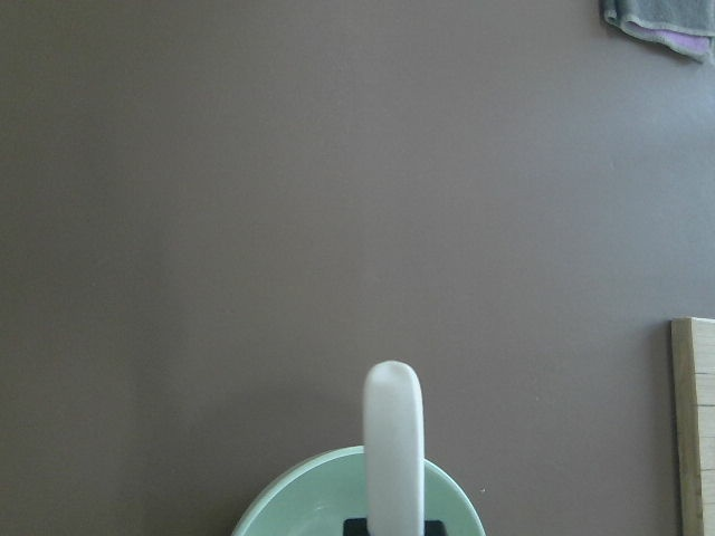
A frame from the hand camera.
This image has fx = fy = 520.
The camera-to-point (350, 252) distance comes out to 31.1 centimetres.
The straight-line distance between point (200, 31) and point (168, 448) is 23.1 centimetres.
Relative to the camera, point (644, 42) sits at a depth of 42.8 centimetres.
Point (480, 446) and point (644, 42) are 35.4 centimetres apart.
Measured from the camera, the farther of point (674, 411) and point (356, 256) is point (674, 411).
